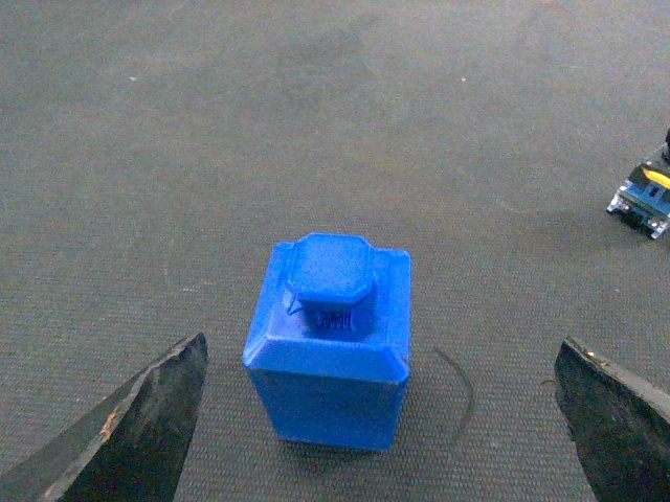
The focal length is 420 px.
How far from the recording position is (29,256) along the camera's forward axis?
23.4 centimetres

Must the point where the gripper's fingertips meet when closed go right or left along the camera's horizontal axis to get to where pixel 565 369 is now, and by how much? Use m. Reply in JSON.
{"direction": "right", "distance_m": 0.043}

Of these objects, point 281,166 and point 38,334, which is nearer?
point 38,334

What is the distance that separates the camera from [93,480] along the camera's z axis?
0.203 ft

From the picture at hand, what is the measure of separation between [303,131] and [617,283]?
0.223 metres

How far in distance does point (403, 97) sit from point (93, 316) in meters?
0.271

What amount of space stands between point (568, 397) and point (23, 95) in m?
0.444

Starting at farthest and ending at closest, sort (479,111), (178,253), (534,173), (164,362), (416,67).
(416,67) > (479,111) > (534,173) > (178,253) > (164,362)

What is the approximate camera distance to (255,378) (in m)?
0.121

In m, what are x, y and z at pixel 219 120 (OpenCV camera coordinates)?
(-0.096, -0.108, 0.323)

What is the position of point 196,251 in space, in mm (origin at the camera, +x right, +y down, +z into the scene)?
(-82, -5, 234)

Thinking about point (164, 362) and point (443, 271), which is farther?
point (443, 271)

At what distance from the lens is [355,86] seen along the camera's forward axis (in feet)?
1.167

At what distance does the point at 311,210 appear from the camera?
10.01 inches

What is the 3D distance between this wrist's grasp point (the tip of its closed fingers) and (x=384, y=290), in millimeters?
28

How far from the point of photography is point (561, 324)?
0.661ft

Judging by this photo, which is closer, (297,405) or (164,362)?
(164,362)

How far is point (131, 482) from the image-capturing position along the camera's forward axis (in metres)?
0.070

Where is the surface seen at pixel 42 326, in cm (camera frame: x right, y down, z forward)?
(-14.7, 3.2, 20.4)

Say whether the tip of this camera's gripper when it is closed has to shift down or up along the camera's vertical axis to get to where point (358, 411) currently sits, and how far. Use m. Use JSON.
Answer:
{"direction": "down", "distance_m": 0.025}

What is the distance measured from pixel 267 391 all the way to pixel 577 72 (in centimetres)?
39.5

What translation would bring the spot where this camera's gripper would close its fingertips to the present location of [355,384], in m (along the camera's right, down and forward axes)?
(-0.006, 0.011, 0.016)

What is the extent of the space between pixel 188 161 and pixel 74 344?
0.470 ft

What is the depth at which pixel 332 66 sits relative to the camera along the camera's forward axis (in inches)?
14.98

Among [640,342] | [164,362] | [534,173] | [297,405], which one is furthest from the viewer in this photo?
[534,173]

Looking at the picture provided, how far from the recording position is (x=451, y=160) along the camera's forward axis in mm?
285

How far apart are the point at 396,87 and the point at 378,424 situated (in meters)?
0.295
